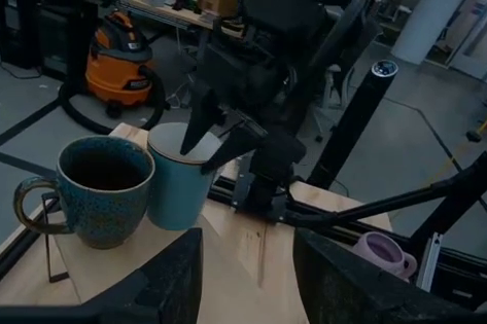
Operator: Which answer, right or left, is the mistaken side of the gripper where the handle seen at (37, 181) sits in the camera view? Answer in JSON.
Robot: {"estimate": "right"}
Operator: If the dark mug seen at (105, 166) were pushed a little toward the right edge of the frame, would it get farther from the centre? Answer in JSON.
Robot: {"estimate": "no"}
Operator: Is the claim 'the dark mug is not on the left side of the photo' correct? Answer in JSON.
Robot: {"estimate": "no"}
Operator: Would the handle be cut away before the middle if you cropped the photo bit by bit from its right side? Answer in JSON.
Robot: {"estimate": "no"}
